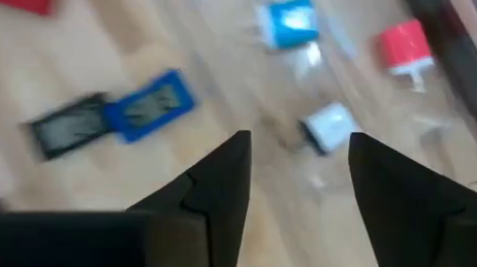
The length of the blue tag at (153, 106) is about 64 mm.
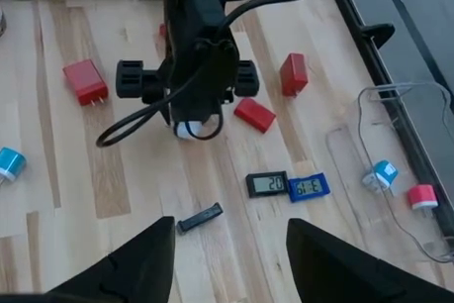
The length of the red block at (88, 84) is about 63 mm.
